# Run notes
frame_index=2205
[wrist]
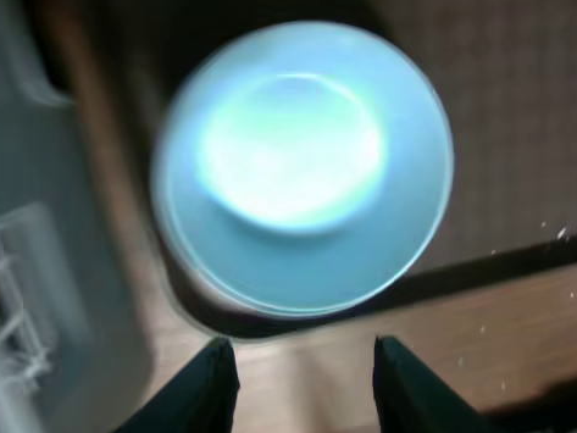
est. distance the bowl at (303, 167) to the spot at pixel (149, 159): 7.6 centimeters
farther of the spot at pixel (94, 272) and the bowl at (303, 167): The bowl at (303, 167)
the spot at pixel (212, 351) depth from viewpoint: 8.0 centimeters
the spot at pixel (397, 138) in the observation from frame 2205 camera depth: 19.0 centimeters
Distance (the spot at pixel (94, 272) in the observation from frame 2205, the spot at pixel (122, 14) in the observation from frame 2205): 11.4 centimeters
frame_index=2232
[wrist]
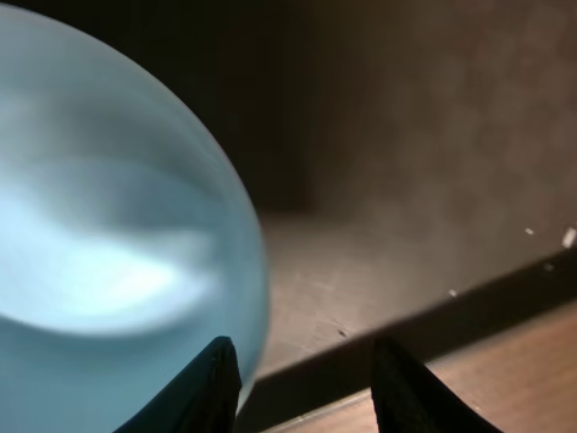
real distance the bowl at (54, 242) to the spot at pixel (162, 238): 3.6 centimeters
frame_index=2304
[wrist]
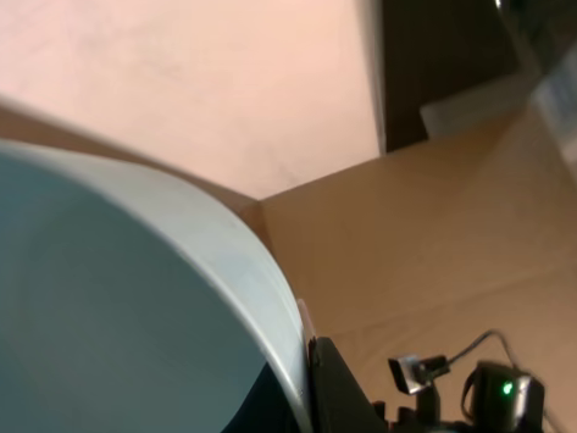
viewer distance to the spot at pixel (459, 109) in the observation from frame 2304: 101.4 centimeters
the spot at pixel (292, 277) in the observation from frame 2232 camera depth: 14.1 centimeters
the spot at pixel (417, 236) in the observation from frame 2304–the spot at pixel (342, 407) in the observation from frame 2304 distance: 99.2 centimeters
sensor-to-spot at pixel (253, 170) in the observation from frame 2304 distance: 83.8 centimeters
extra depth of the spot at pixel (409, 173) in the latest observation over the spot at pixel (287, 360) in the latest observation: 95.6 centimeters
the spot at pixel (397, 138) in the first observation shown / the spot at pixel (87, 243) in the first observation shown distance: 15.0 centimeters
